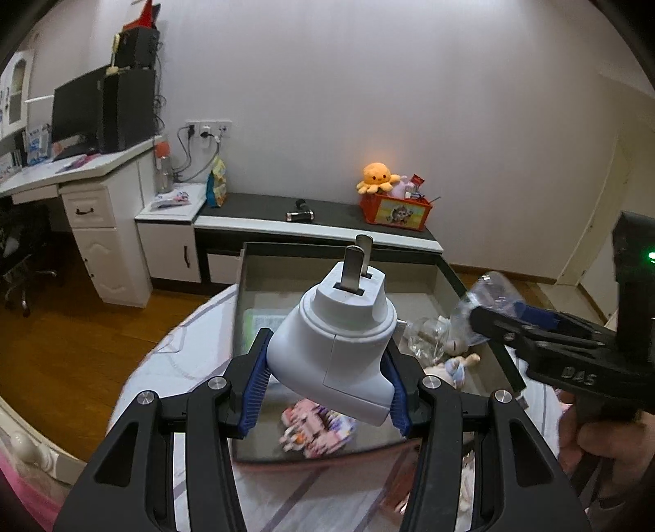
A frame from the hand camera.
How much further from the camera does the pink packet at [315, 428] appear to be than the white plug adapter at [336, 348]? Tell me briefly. 8 cm farther.
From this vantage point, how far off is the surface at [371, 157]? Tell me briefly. Around 123 cm.
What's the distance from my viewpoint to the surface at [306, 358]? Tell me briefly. Looks like 9 cm.
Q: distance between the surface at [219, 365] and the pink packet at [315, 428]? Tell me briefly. Roughly 11 cm.
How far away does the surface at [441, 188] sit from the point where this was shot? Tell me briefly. 136 cm.
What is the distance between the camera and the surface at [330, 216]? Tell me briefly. The surface at [330, 216] sits about 121 cm away.
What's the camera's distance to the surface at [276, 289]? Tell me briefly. It's roughly 31 cm from the lens.
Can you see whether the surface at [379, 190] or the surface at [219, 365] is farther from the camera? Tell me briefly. The surface at [379, 190] is farther.
